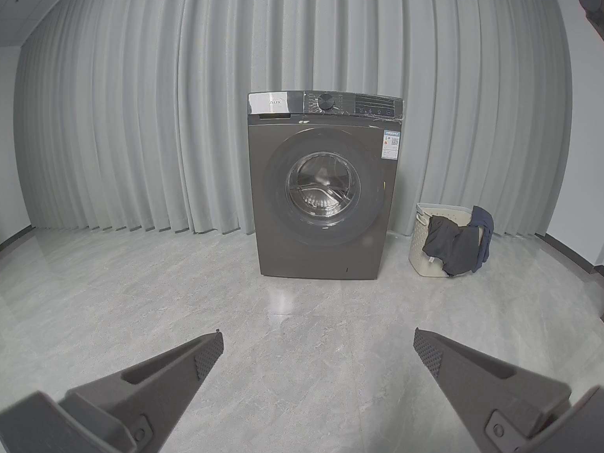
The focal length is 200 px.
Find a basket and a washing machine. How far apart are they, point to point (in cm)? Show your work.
Basket: at (428, 267), depth ~ 100.9 cm
Washing machine: at (323, 150), depth ~ 74.8 cm
Gap across the image ~ 76.8 cm
Depth gap = 100.9 - 74.8 = 26.1 cm
Distance = sqrt(gap across the image**2 + depth gap**2) = sqrt(76.8**2 + 26.1**2) = 81.1 cm
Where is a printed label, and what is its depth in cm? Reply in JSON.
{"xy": [391, 137], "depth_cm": 71.2}
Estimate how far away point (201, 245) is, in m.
1.311
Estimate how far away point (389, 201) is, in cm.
82.6
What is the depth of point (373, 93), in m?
1.095
